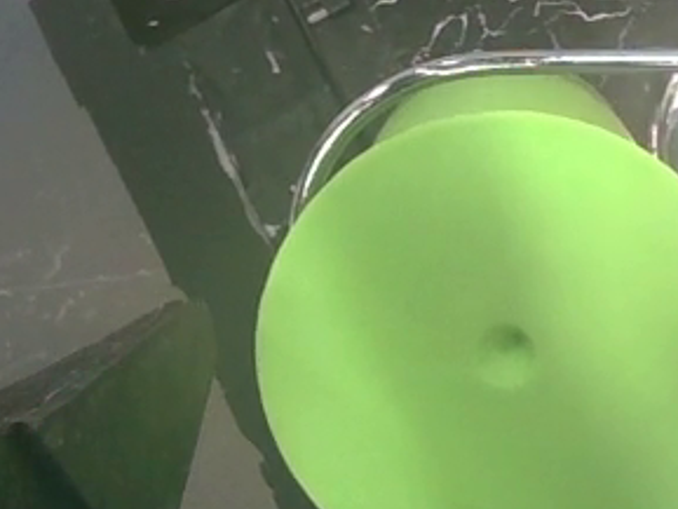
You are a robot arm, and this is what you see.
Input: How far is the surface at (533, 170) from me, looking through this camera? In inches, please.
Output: 5.7
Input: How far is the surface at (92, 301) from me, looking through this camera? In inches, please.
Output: 21.7
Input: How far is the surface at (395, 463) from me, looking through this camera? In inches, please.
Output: 6.2
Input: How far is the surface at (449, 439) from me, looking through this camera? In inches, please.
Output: 6.1
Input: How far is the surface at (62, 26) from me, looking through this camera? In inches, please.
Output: 21.7
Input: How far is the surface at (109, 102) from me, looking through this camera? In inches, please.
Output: 21.4
